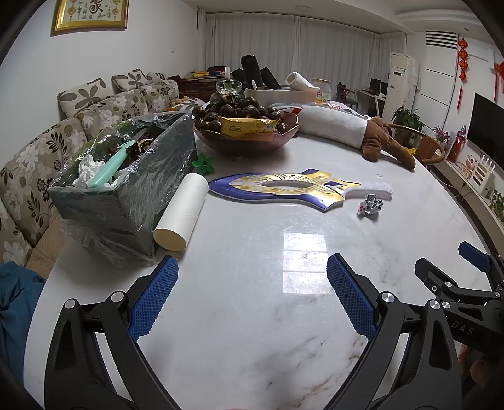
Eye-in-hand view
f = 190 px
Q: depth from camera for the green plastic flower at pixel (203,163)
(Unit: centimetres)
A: 31.5 centimetres.
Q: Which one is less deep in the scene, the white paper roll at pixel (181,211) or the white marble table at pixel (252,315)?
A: The white marble table.
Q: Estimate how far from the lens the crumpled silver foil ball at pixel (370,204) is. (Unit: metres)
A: 0.249 metres.
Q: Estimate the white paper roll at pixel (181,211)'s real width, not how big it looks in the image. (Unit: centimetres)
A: 3.8 centimetres.
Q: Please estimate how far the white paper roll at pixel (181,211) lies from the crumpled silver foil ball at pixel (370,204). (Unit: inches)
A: 10.0 inches.
